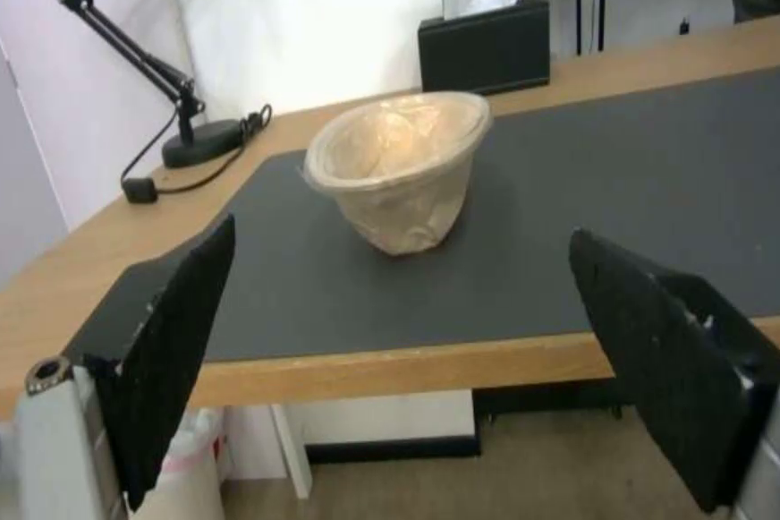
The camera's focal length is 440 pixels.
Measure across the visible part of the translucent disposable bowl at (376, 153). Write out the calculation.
Actual size ≈ 13.6 cm
Edges: (319, 133), (467, 186)
Size in the image = √((467 − 319)² + (186 − 133)²) = 157 px
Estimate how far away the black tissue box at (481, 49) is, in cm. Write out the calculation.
Actual size ≈ 19.6 cm
Edges: (419, 59), (549, 39)
Size in the image = √((549 − 419)² + (59 − 39)²) = 132 px
Depth = focal length × actual size / size in the image = 440 × 19.6 / 132 = 65.3 cm
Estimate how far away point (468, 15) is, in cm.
68.5
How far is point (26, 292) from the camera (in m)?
0.451
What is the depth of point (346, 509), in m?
1.154
